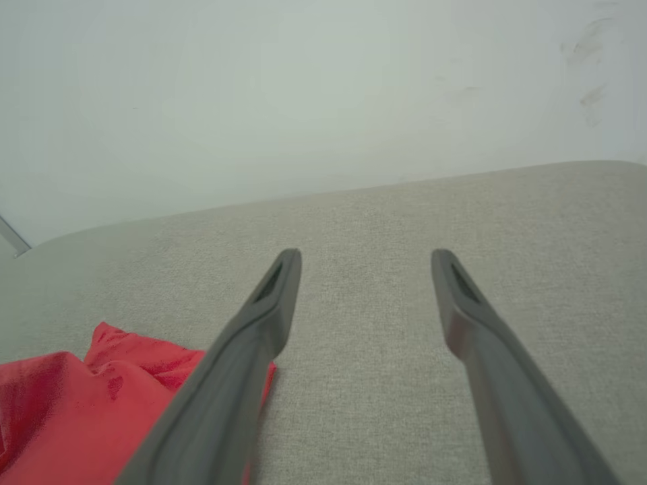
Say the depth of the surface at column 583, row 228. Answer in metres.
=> 0.302m.
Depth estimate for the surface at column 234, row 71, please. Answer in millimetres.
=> 610mm.
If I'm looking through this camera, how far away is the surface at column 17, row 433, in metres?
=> 0.261m.
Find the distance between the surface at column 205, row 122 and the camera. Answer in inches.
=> 27.0in.
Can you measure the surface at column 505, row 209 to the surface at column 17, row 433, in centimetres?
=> 49.0cm.
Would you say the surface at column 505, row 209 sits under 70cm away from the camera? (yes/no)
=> Yes.
